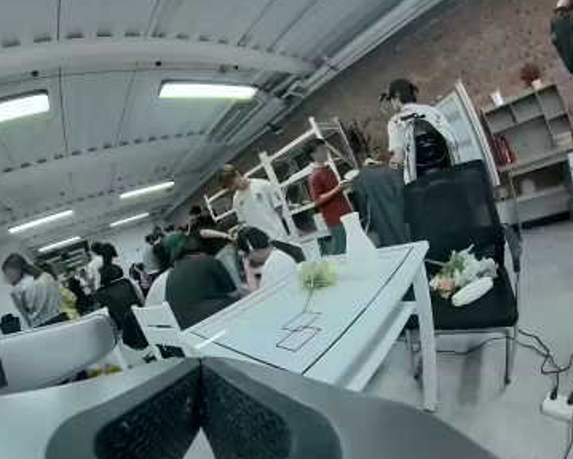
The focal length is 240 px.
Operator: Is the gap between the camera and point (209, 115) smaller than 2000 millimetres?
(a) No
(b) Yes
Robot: (a)
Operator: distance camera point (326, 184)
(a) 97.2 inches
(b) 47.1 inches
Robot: (a)
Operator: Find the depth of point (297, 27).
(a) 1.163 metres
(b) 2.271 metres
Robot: (b)
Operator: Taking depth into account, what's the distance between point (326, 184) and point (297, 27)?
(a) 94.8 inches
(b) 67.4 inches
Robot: (b)
